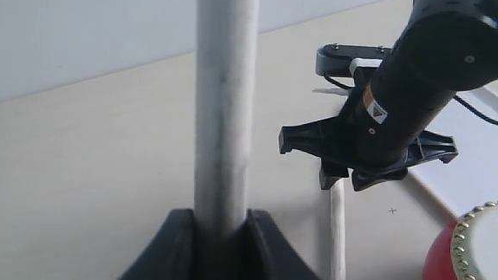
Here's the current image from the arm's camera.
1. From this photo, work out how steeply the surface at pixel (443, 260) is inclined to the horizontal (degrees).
Around 81°
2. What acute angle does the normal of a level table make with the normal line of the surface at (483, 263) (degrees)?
Around 4°
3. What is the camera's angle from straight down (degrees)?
Around 41°
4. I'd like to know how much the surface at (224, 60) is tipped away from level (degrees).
Around 59°
